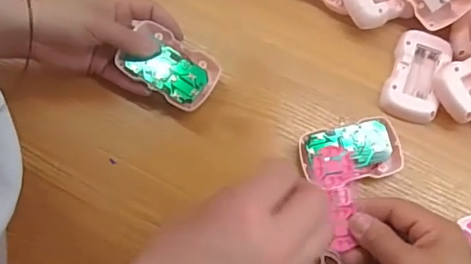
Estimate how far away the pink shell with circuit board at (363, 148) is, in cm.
45.2
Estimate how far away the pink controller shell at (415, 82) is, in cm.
47.7
